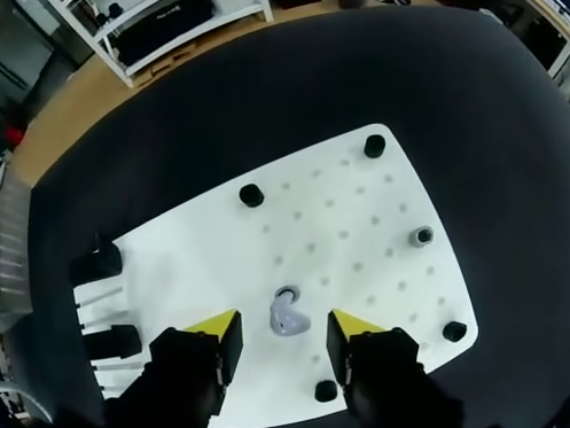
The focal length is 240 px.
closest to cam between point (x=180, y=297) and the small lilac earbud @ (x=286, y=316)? The small lilac earbud @ (x=286, y=316)
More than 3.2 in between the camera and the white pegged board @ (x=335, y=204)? Yep
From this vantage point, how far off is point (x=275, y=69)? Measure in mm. 189 mm
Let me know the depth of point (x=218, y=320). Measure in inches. 4 in
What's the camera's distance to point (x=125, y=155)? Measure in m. 0.19 m
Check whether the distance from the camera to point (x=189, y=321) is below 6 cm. Nope
